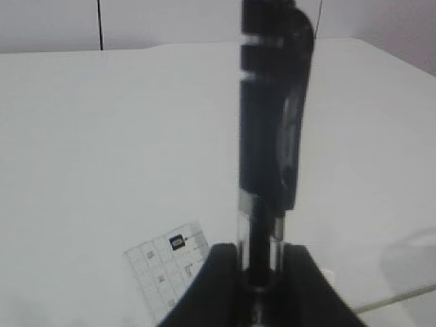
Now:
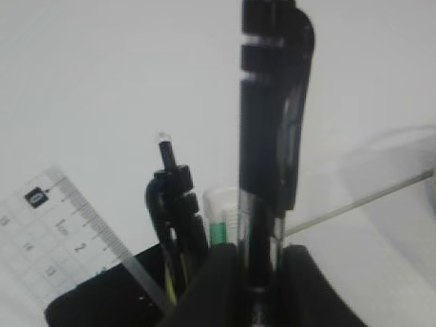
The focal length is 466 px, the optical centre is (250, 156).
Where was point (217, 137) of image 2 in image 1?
hidden
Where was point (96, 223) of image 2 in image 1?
hidden
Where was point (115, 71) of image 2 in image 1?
[173, 139]
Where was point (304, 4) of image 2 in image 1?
[349, 94]
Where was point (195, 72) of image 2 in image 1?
hidden
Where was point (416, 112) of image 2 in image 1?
out of view
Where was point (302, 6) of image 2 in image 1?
[347, 95]
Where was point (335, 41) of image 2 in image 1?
[378, 133]
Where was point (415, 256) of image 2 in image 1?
out of view
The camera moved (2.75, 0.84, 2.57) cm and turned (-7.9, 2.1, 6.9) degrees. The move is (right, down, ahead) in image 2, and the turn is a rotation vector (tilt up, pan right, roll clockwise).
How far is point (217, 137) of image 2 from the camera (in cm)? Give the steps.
Match in image 1: hidden, so can't triangulate
Depth ≈ 38.4 cm
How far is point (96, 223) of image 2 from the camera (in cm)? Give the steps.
Match in image 1: hidden, so can't triangulate
Depth ≈ 14.4 cm
